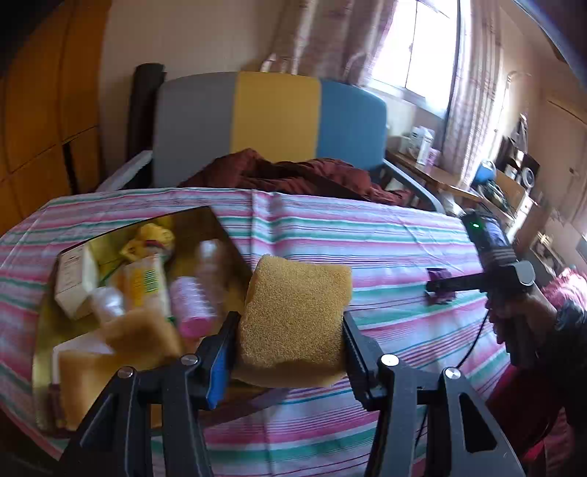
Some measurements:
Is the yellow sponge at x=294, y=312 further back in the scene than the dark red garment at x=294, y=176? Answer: no
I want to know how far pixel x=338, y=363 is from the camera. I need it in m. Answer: Roughly 0.092 m from the viewpoint.
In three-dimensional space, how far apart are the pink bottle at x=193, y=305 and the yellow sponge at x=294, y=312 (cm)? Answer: About 14.5 cm.
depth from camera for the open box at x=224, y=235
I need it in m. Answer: I'd say 0.280 m.
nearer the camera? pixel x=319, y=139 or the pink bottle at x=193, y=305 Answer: The pink bottle at x=193, y=305, by the look of it.
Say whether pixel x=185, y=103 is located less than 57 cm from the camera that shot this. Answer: no
